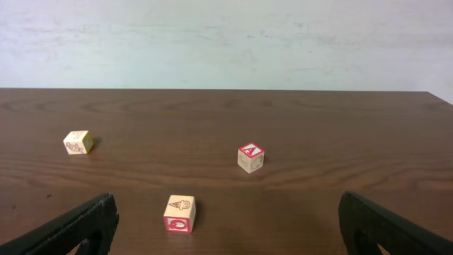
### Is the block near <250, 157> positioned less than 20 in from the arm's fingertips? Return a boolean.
true

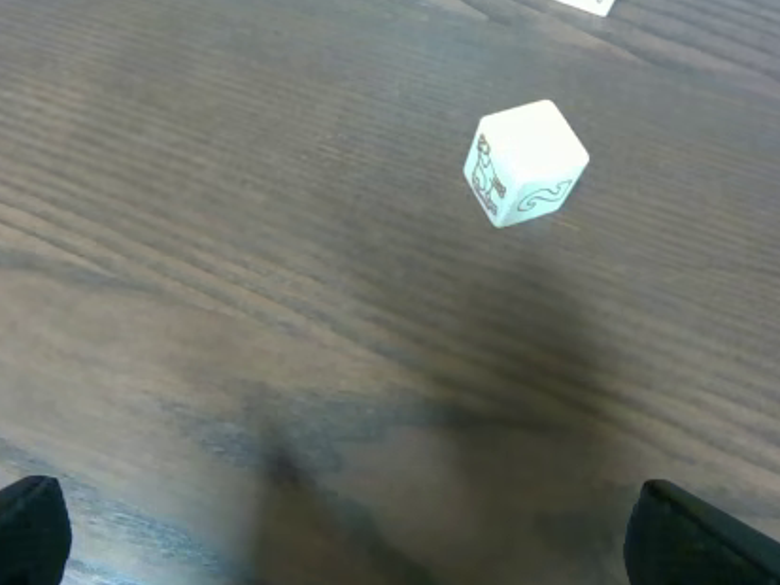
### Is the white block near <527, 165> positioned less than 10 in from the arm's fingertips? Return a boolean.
true

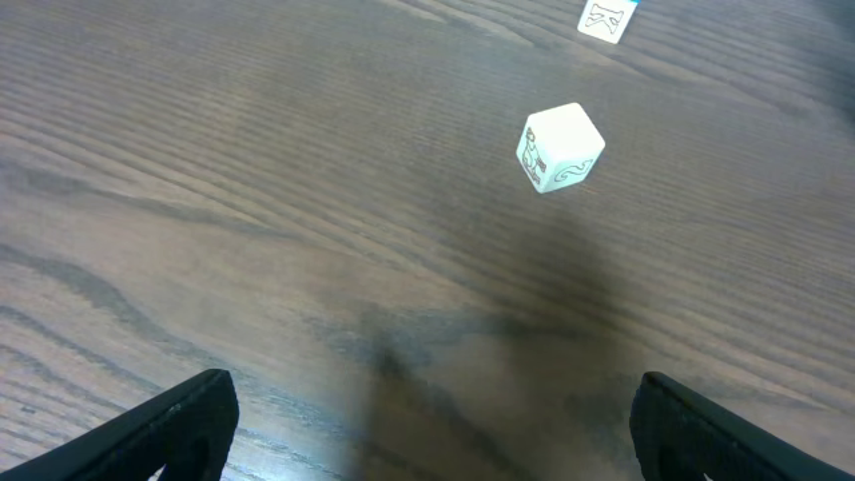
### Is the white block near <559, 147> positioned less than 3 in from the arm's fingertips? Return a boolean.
false

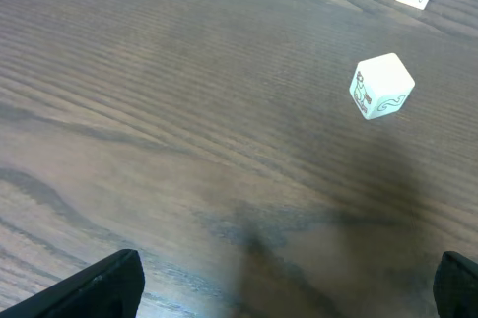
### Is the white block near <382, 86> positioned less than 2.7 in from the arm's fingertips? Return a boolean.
false

